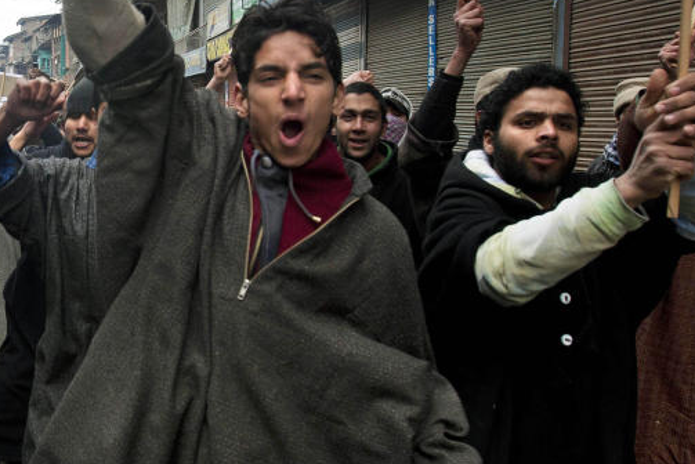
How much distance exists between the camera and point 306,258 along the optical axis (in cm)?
150

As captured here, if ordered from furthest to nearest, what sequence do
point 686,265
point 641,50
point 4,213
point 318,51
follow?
point 641,50, point 686,265, point 4,213, point 318,51

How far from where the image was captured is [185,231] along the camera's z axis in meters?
1.49

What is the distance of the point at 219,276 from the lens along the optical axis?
1.48 metres

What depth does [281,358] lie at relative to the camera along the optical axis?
4.80ft

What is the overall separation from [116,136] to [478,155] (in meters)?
1.12

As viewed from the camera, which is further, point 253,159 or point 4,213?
point 4,213

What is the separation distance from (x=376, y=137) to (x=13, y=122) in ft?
5.74

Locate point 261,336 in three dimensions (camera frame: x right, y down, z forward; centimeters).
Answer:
(-17, 21, 146)

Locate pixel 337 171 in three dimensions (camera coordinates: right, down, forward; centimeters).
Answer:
(-2, -14, 163)

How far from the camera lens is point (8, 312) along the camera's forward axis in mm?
2677

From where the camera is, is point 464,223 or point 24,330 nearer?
point 464,223

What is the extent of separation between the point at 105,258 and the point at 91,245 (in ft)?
1.80

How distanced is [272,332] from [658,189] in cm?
86

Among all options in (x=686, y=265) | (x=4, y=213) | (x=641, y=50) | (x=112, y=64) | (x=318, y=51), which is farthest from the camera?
(x=641, y=50)

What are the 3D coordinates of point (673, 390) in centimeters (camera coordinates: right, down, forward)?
(134, 64, 309)

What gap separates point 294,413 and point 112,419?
1.17 ft

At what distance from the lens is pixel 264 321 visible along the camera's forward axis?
146 centimetres

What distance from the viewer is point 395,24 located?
10.1m

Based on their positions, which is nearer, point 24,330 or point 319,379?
point 319,379

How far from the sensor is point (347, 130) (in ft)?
10.6

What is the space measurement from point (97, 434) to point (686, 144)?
4.40 feet

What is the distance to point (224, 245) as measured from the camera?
4.95ft
